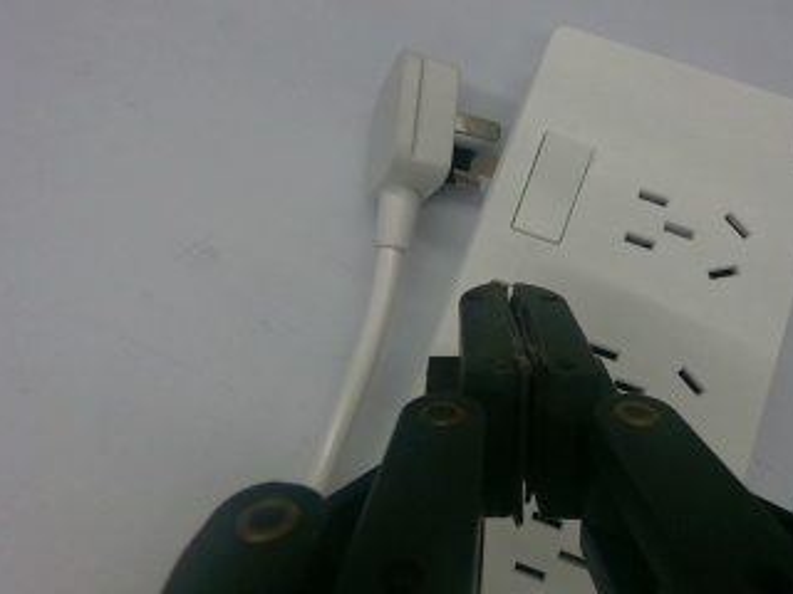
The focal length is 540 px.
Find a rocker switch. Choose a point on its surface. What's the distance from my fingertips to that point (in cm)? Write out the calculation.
Where the fingertips would meet: at (502, 327), depth: about 11.2 cm
Rocker switch: at (553, 189), depth: about 14.3 cm
Forward = object depth - fingertip depth = 14.3 - 11.2 = 3.1 cm
Right of the fingertips: about 1.6 cm
Down from the fingertips: about -3.5 cm
Total distance = sqrt(forward^2 + right^2 + down^2) = sqrt(3.1^2 + 1.6^2 + (-3.5)^2) = 4.9 cm
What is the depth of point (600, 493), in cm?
6.9
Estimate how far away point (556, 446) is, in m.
0.074
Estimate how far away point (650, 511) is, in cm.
5.5
